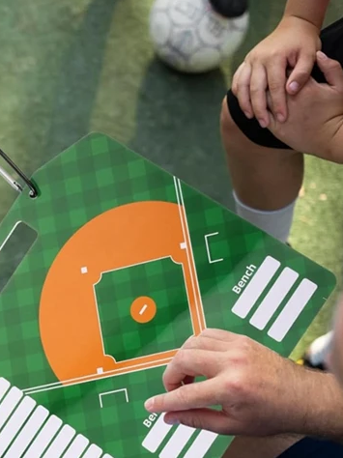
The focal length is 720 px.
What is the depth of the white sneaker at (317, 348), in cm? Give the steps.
Opposite edges: (329, 331), (323, 370)
True span parallel to the image plane ≈ 7.0 cm
Span in pixels = sqrt((329 - 323)^2 + (370 - 331)^2) = 39 px
Distance = focal length * true span / span in pixels = 720 * 7.0 / 39 = 129.2 cm
